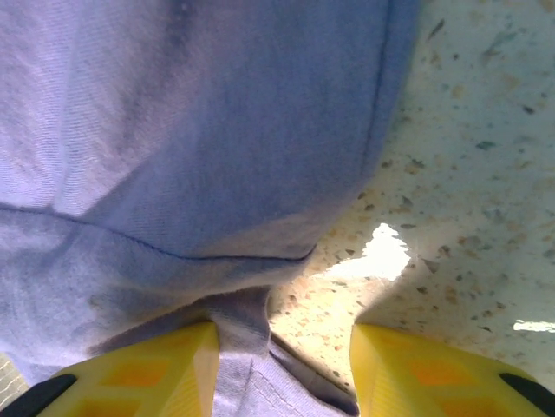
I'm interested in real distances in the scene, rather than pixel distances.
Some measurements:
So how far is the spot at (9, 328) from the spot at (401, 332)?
4.1 inches.
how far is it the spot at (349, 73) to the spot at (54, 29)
2.4 inches.
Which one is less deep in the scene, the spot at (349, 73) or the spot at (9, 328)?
The spot at (349, 73).
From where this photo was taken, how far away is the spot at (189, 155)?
2.5 inches.
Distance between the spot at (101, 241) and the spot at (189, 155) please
1.2 inches.
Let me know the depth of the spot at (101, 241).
2.9 inches.
